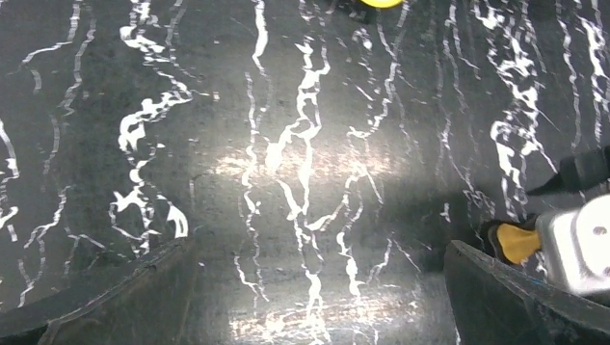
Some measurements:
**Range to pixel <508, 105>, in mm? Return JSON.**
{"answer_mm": 395}

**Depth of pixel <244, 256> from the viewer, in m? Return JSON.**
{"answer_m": 0.318}

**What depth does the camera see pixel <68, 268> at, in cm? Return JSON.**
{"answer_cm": 29.0}

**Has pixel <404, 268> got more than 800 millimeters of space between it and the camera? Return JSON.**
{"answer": false}

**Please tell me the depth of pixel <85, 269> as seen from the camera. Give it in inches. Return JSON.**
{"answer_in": 11.5}

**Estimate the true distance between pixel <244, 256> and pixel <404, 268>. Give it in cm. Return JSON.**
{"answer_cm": 13.5}

